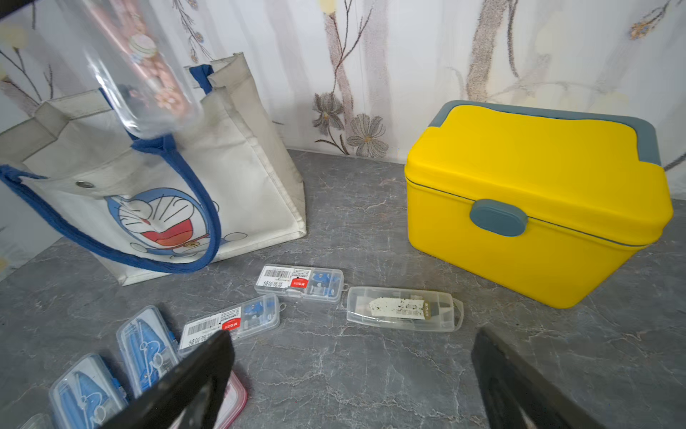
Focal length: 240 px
From the end effector fingertips to the labelled case at [146, 340] it is 36.9 centimetres.
From the end effector fingertips to the yellow box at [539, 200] it is 20.3 centimetres.
From the end effector fingertips to the canvas bag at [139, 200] it is 28.5 centimetres.
